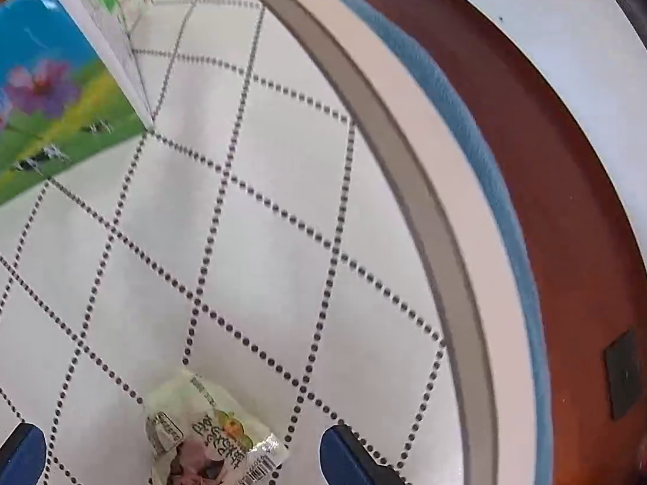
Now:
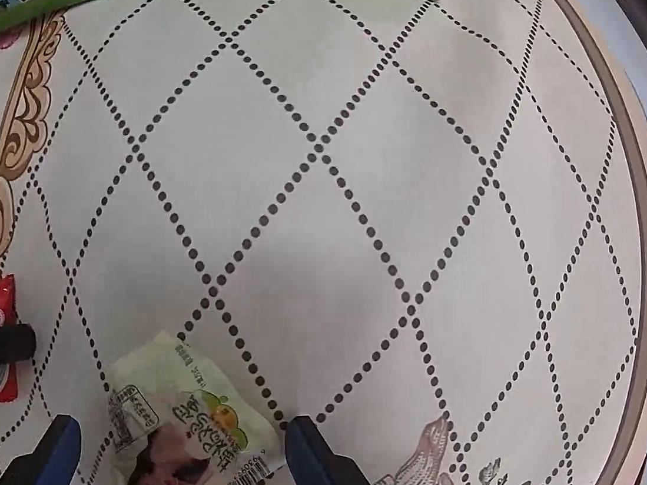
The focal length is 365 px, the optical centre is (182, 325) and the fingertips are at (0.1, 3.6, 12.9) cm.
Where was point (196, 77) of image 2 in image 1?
[7, 297]
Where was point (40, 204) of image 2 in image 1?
out of view
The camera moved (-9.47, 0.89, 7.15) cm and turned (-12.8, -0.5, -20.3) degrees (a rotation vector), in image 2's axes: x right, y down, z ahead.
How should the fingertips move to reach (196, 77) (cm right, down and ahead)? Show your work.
In image 1: (7, 297)
Lens distortion: too large to triangulate
Depth by eye: about 11.9 cm
Right of the camera: about 0.6 cm
Down from the camera: about -9.8 cm
Offset = (right, down, depth) - fingertips = (0.6, -9.8, 11.9) - (0.1, 3.6, 12.9) = (0.5, -13.4, -1.0) cm
Would closing now pinch that exact spot? no
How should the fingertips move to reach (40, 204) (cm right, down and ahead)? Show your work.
In image 1: out of view, so can't triangulate
Depth by eye: about 14.8 cm
Right of the camera: about -6.4 cm
Down from the camera: about -5.4 cm
Offset = (right, down, depth) - fingertips = (-6.4, -5.4, 14.8) - (0.1, 3.6, 12.9) = (-6.5, -9.0, 1.9) cm
Would closing now pinch that exact spot? no
